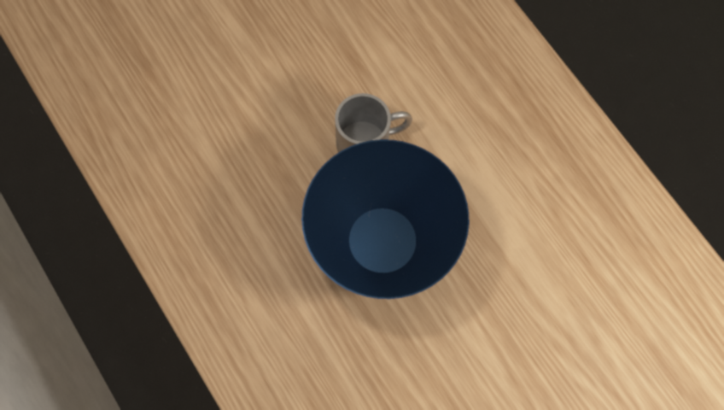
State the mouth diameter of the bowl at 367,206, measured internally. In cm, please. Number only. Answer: 20.4
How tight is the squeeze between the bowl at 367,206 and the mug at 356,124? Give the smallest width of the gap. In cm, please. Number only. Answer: 1.1
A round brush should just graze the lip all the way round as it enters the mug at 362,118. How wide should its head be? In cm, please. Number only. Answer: 6.5
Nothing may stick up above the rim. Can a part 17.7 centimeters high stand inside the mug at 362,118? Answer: no
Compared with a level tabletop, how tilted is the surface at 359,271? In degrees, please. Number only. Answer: 54
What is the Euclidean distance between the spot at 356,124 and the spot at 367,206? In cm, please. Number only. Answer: 12.7
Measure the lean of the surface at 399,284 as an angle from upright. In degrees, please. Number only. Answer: 32
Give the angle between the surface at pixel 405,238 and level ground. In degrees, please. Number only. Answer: 0
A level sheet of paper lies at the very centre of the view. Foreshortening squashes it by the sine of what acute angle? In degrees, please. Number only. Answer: 71
